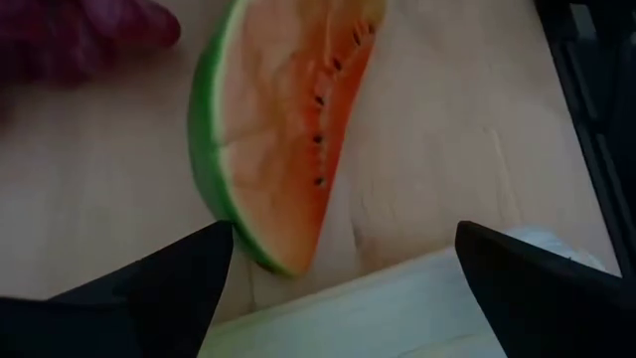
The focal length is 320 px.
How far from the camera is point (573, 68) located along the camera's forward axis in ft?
0.681

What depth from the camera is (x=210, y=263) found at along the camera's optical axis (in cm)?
8.8

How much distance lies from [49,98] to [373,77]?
149 millimetres

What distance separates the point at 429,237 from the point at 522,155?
83mm

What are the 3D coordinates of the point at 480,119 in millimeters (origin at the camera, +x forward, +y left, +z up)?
(188, -94, 36)

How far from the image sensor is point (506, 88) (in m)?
0.199

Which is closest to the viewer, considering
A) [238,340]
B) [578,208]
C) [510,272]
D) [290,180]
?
[510,272]

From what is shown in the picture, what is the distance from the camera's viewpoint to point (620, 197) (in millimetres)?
195

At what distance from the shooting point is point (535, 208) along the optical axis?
0.183 meters

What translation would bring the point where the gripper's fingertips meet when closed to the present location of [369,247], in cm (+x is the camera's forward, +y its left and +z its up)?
(4.3, -1.3, -1.2)

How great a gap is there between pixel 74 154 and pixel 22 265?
4.4 cm

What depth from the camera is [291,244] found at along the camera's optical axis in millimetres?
129

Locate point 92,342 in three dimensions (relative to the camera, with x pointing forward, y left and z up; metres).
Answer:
(0.049, 0.035, -0.025)

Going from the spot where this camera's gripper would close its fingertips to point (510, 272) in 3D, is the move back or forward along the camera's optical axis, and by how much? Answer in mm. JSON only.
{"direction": "back", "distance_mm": 29}

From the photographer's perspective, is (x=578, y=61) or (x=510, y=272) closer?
(x=510, y=272)

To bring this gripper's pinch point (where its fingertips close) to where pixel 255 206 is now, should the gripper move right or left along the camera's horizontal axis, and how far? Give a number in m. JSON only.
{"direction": "left", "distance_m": 0.034}

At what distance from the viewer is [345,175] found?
0.158m

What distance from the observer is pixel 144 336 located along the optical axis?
0.061m

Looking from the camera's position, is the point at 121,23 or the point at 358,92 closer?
the point at 121,23

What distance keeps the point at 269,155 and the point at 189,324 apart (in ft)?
0.221

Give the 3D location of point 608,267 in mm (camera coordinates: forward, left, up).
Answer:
(184, -167, -49)

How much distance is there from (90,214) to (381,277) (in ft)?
0.384

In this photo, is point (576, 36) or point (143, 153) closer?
point (143, 153)

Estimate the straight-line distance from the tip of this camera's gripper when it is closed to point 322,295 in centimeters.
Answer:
2.6

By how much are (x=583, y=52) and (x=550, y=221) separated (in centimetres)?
11.5

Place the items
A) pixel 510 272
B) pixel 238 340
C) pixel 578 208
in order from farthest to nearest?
1. pixel 578 208
2. pixel 238 340
3. pixel 510 272

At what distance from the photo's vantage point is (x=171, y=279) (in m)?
0.070
